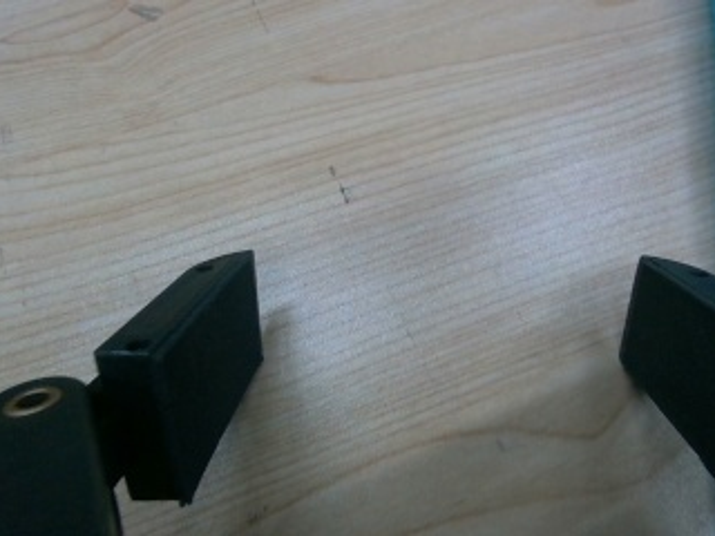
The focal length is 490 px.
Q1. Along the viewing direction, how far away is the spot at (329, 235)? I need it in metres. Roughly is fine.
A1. 0.12m

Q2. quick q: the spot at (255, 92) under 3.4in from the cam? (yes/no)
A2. No

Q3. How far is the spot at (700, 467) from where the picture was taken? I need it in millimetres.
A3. 88mm

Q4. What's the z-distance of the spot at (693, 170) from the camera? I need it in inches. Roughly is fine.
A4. 5in

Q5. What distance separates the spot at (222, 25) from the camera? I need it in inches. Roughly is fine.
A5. 6in

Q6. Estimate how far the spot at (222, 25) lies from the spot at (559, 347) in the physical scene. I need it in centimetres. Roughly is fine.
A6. 13cm

